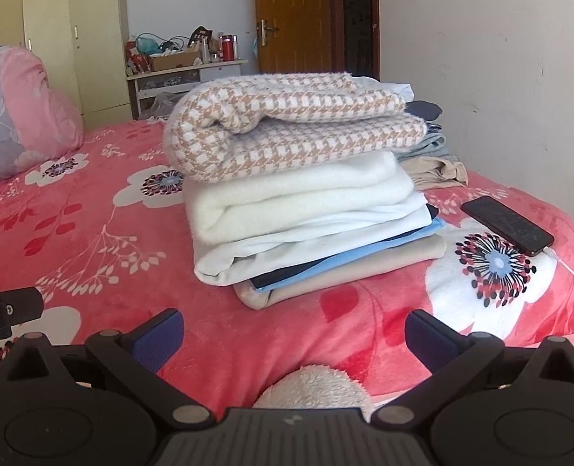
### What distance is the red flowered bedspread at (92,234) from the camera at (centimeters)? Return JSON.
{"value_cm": 53.8}

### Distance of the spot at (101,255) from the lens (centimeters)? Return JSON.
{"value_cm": 47.5}

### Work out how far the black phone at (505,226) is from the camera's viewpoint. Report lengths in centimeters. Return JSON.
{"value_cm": 48.9}

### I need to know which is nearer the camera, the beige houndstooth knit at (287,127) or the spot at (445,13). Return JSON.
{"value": "beige houndstooth knit at (287,127)"}

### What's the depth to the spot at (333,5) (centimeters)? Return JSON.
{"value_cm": 255.4}

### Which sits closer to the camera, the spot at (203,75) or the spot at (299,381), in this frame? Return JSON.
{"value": "spot at (299,381)"}

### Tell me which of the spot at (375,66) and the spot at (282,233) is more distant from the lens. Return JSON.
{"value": "spot at (375,66)"}

